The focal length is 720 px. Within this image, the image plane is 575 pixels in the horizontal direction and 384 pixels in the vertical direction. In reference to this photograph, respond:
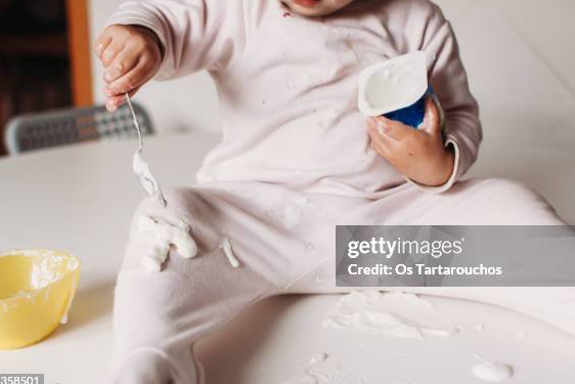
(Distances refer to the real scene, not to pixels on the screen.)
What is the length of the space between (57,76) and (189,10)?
1.51 metres

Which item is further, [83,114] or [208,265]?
[83,114]

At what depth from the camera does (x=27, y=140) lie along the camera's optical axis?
122 centimetres

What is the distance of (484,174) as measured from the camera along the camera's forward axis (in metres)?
0.93

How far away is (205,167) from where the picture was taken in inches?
29.4

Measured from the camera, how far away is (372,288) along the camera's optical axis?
647mm

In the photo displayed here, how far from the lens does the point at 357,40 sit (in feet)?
2.25

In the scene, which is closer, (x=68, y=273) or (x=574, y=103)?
(x=68, y=273)

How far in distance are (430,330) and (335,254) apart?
0.11 m

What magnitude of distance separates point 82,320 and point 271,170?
221mm

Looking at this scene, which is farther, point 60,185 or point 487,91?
point 487,91

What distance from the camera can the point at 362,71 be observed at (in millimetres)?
634

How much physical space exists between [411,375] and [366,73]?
255 millimetres

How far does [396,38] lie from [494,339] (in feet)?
1.00

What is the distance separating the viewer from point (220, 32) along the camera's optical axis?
2.26 feet

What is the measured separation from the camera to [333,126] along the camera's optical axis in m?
0.69

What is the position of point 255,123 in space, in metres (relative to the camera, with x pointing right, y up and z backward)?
(-0.03, 0.07, -0.70)

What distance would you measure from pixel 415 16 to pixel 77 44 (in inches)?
41.6

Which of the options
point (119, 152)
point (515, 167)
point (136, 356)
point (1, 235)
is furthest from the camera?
point (119, 152)

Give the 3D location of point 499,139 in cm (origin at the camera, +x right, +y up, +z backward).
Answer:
(34, 8, -116)

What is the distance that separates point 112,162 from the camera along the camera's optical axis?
1078mm

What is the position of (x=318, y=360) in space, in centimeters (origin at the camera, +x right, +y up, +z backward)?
(2, -13, -54)

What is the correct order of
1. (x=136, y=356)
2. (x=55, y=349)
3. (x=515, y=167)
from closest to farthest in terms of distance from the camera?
(x=136, y=356) → (x=55, y=349) → (x=515, y=167)
